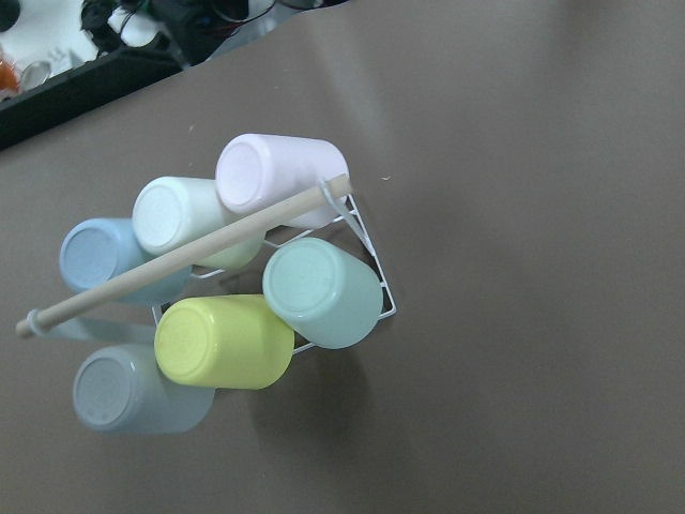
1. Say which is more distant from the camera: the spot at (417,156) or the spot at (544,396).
The spot at (417,156), by depth.
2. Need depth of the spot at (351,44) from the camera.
It's roughly 53.7 cm from the lens.
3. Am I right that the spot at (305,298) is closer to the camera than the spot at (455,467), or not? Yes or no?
yes
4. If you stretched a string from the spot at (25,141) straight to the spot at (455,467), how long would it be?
~61.1 cm
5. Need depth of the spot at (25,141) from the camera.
About 60.8 cm from the camera.
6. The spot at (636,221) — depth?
43.6 cm.
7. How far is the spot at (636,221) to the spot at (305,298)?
I'd say 31.1 cm.
